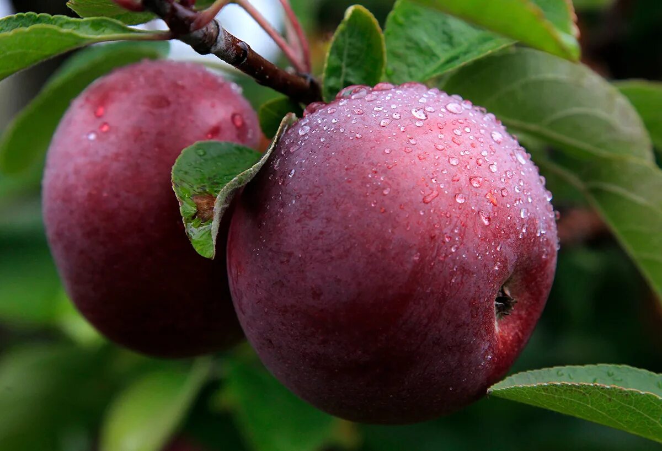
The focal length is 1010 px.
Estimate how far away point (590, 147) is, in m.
0.291
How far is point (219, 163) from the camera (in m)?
0.234
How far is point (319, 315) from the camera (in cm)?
21.4
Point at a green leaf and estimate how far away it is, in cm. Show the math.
Pixel: (214, 184)
Endpoints: (186, 234), (290, 113)
Apparent size = √((290 − 186)² + (234 − 113)²) = 160 px
True size ≈ 3.5 cm
Depth = focal length × true size / apparent size = 1010 × 3.5 / 160 = 22.1 cm
